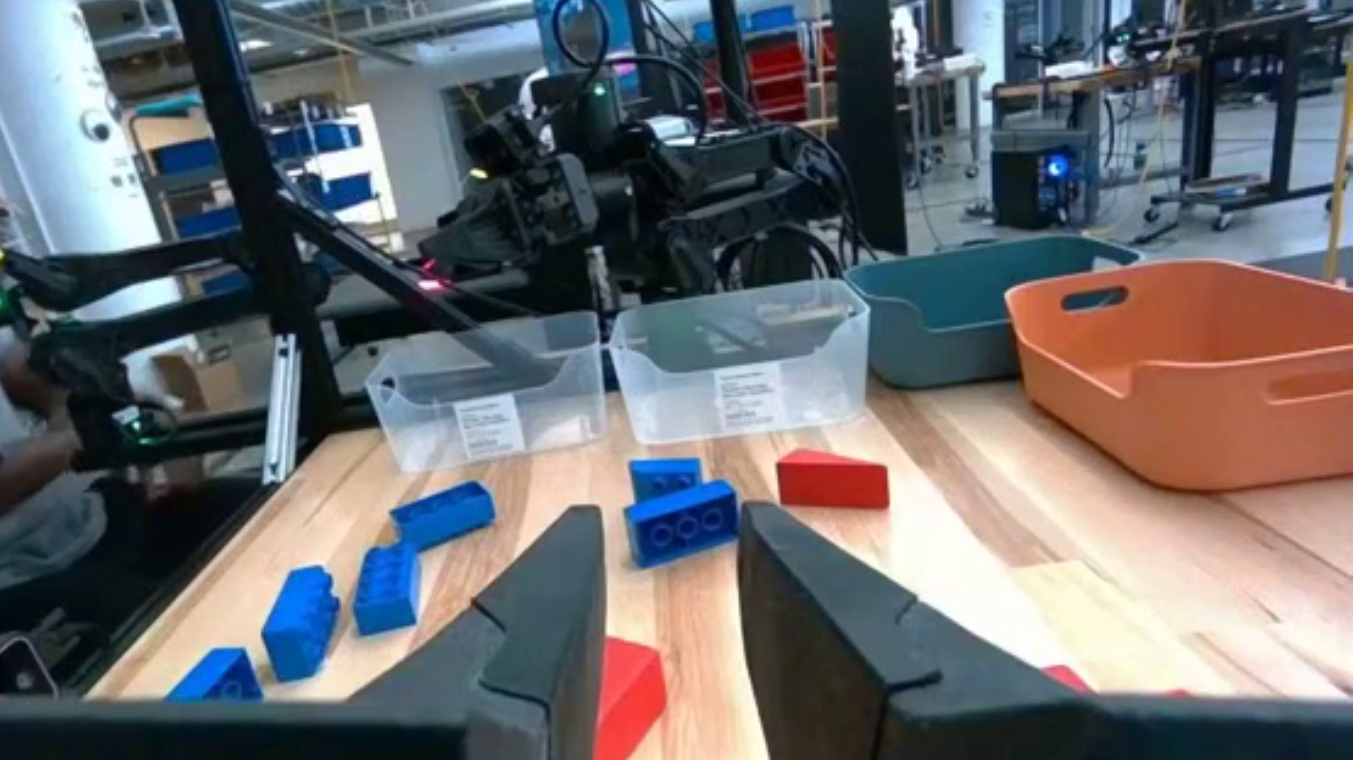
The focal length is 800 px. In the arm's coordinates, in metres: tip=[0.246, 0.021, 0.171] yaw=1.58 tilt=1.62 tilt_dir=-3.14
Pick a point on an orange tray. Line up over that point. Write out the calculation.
Orange tray: pixel (1225, 366)
Spot straight below the gripper: below the image
Error right in the image ≈ 0.285 m
Error up in the image ≈ 0.275 m
Image right, in the arm's axes = (cos(yaw), sin(yaw)) = (cos(1.58), sin(1.58)) = (-0.009, 1.000)
Image up, in the arm's axes = (-sin(yaw), cos(yaw)) = (-1.000, -0.009)
Move = error right × image right + error up × image up = 0.285 × (-0.009, 1.000) + 0.275 × (-1.000, -0.009) = (-0.278, 0.283) m
New position = tip + move = (0.246, 0.021) + (-0.278, 0.283) = (-0.032, 0.304) m
Length of the move = √((-0.278)² + 0.283²) = 0.397 m
Lined up already (within 0.02 m)? 0.397 ≥ 0.02, so no
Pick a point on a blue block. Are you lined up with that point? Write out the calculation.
Blue block: pixel (683, 522)
Spot straight below the gripper: below the image
Error right in the image ≈ 0.014 m
Error up in the image ≈ 0.315 m
Image right, in the arm's axes = (cos(yaw), sin(yaw)) = (cos(1.58), sin(1.58)) = (-0.009, 1.000)
Image up, in the arm's axes = (-sin(yaw), cos(yaw)) = (-1.000, -0.009)
Move = error right × image right + error up × image up = 0.014 × (-0.009, 1.000) + 0.315 × (-1.000, -0.009) = (-0.315, 0.011) m
New position = tip + move = (0.246, 0.021) + (-0.315, 0.011) = (-0.069, 0.032) m
Length of the move = √((-0.315)² + 0.011²) = 0.315 m
Lined up (within 0.02 m)? 0.315 ≥ 0.02, so no
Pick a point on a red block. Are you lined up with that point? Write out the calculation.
Red block: pixel (825, 478)
Spot straight below the gripper: below the image
Error right in the image ≈ 0.103 m
Error up in the image ≈ 0.345 m
Image right, in the arm's axes = (cos(yaw), sin(yaw)) = (cos(1.58), sin(1.58)) = (-0.009, 1.000)
Image up, in the arm's axes = (-sin(yaw), cos(yaw)) = (-1.000, -0.009)
Move = error right × image right + error up × image up = 0.103 × (-0.009, 1.000) + 0.345 × (-1.000, -0.009) = (-0.346, 0.100) m
New position = tip + move = (0.246, 0.021) + (-0.346, 0.100) = (-0.100, 0.121) m
Length of the move = √((-0.346)² + 0.100²) = 0.360 m
Lined up (within 0.02 m)? 0.360 ≥ 0.02, so no
